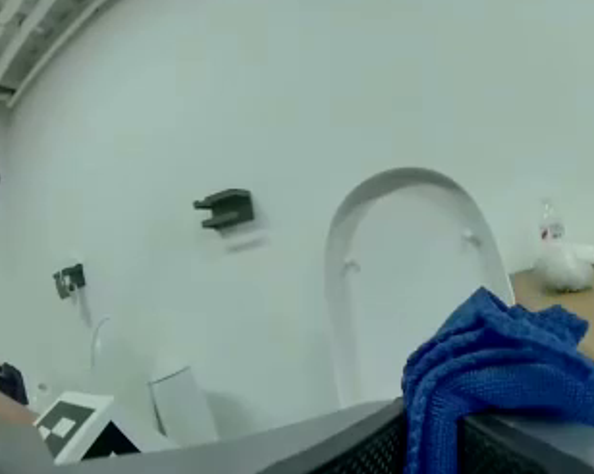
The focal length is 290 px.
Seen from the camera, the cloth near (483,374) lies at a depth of 0.08 m.
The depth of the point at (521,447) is 0.05 m.
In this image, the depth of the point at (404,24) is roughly 0.85 m.
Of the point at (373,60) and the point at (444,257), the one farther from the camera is the point at (373,60).
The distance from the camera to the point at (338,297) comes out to 0.61 m.
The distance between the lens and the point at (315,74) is 0.99 m.
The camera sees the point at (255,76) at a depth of 1.09 m.
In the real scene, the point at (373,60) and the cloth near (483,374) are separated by 1.06 m, point to point.
